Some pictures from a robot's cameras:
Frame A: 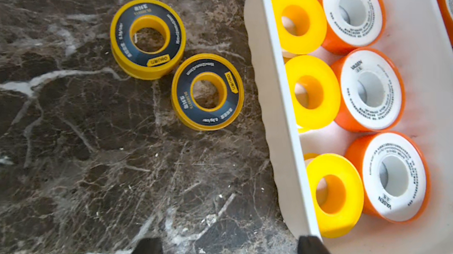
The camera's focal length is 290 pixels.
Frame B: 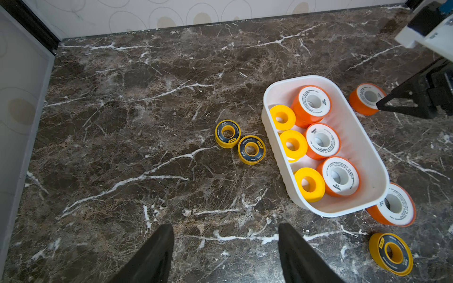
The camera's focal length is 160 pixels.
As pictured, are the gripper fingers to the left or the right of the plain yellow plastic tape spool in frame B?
left

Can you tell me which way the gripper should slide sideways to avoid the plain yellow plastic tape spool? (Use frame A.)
left

